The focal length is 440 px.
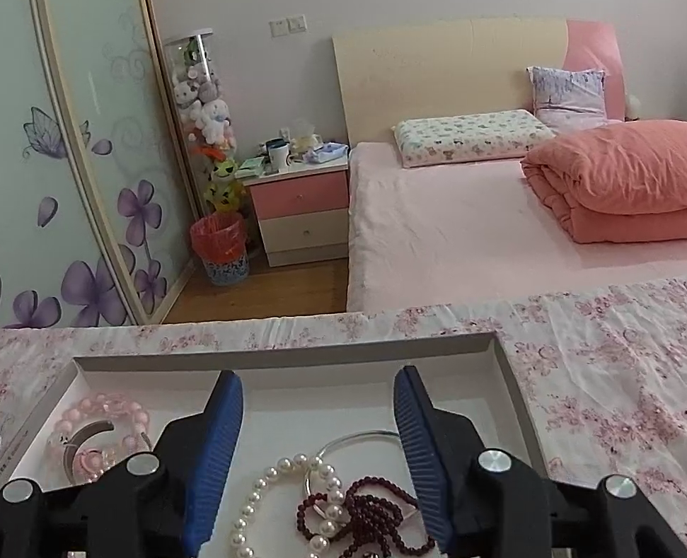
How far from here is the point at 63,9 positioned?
112.8 cm

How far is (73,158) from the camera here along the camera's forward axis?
128.7 centimetres

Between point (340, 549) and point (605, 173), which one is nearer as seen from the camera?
point (340, 549)

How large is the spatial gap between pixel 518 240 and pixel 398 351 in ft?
2.957

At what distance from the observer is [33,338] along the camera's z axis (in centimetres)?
40.5

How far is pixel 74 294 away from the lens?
127.5cm

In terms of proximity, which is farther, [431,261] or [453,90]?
[453,90]

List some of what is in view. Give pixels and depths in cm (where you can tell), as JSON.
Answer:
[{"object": "white pearl bracelet", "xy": [260, 506]}, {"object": "dark red bead necklace", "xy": [369, 525]}, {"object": "thin silver hoop", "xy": [361, 436]}, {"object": "floral cloth", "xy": [673, 397], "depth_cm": 22.2}]

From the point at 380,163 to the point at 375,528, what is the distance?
168.0cm

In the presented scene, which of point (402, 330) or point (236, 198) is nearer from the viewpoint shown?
point (402, 330)

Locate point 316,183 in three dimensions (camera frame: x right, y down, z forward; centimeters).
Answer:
(-11.4, -41.2, 185.8)

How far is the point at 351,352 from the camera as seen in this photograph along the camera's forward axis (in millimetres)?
283

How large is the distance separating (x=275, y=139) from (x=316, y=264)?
666 millimetres

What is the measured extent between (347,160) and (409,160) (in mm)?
329

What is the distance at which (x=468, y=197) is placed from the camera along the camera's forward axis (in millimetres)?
1333

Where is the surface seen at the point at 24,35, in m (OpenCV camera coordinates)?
(-1.032, -0.799, 0.972)

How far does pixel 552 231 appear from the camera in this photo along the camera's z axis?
3.541 feet

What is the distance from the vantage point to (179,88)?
1.801 meters
